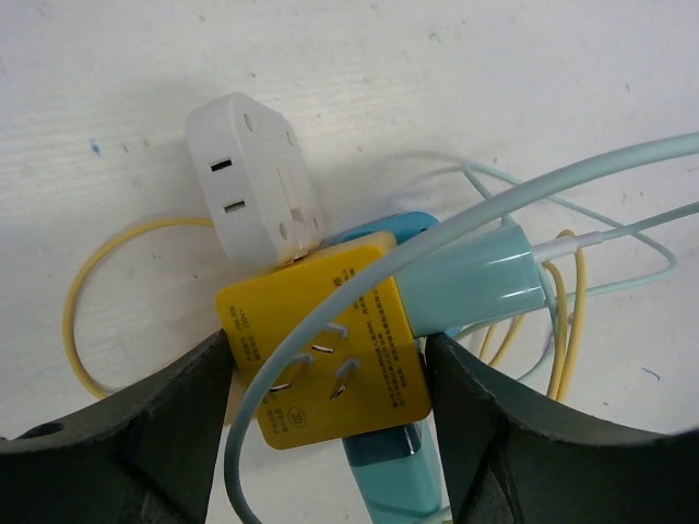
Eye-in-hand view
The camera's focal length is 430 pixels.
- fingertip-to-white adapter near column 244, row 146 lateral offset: left: 24 millimetres
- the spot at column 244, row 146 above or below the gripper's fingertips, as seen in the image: above
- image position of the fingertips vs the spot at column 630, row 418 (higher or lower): higher
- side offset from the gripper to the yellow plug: right: 8 millimetres
